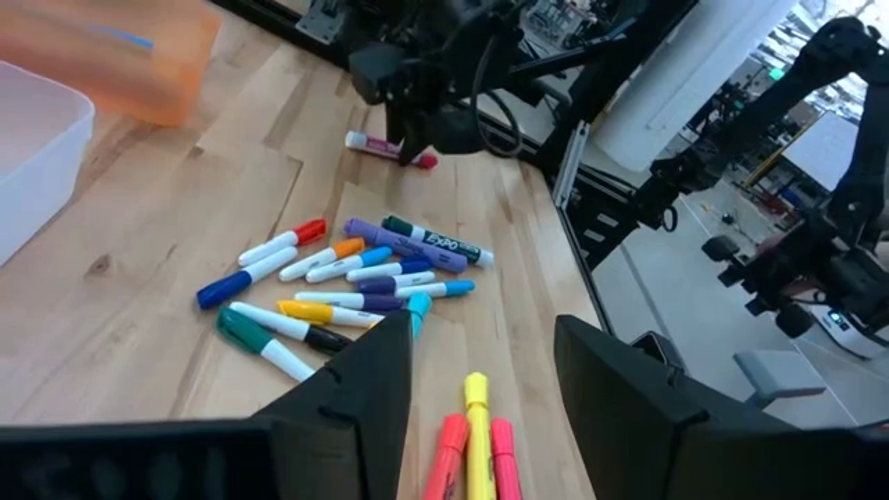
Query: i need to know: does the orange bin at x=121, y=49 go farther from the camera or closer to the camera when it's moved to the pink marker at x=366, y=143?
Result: Farther.
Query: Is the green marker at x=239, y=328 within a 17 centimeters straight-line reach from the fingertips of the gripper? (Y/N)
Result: N.
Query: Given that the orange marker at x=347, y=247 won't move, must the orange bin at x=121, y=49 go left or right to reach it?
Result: Right.
